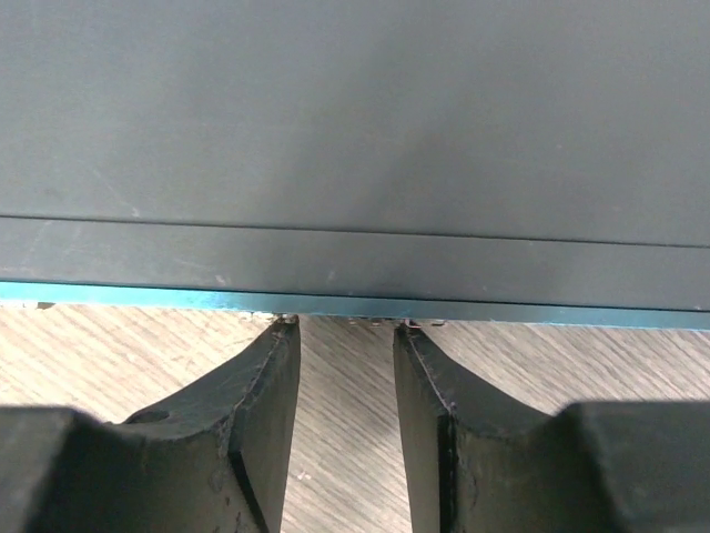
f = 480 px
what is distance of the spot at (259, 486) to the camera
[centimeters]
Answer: 8.1 cm
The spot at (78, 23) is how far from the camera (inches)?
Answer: 4.3 in
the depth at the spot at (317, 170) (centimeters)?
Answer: 11.5 cm
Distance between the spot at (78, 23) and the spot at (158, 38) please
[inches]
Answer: 0.7 in
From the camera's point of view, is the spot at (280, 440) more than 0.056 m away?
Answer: yes
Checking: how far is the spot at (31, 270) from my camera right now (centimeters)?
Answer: 11.6 cm
